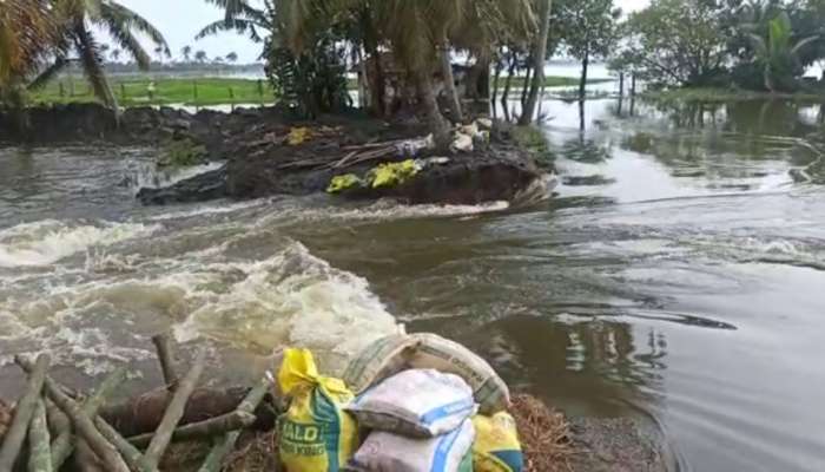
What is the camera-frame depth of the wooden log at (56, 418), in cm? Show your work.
Edges: (46, 397), (55, 434)
True span parallel to the image plane ≈ 17.9 cm
Span in pixels = √((55 - 46)² + (434 - 397)²) = 38 px
Focal length ≈ 770 px
Distance from the camera = focal length × true span / span in pixels = 770 × 17.9 / 38 = 362.7 cm
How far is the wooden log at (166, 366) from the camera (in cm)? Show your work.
Edges: (157, 334), (174, 391)
True span parallel to the image plane ≈ 34.1 cm
Span in pixels = √((174 - 157)² + (391 - 334)²) = 59 px
Distance from the camera = focal length × true span / span in pixels = 770 × 34.1 / 59 = 445.0 cm
